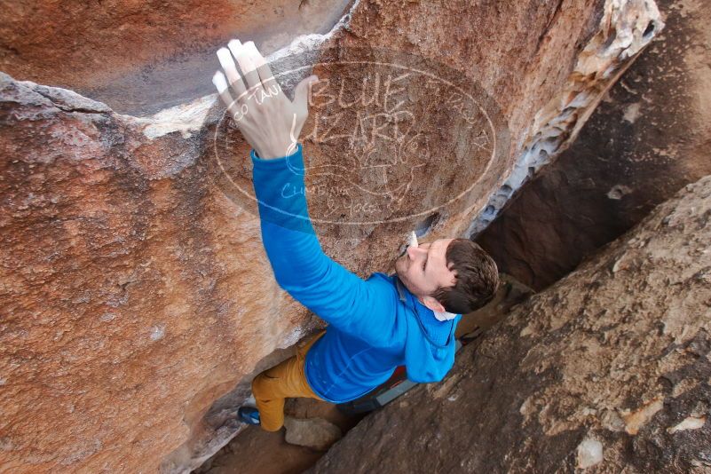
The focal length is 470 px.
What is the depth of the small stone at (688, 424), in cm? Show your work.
Opposite edges: (667, 428), (706, 421)
Actual size ~ 11.1 cm
Size in pixels = sqrt((706 - 667)**2 + (428 - 421)**2) = 40 px
Depth = focal length * actual size / size in pixels = 470 * 11.1 / 40 = 130.4 cm
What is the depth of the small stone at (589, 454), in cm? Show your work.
Opposite edges: (589, 437), (589, 467)
Actual size ~ 9.1 cm
Size in pixels = 467 - 437 = 30 px
Depth = focal length * actual size / size in pixels = 470 * 9.1 / 30 = 142.6 cm
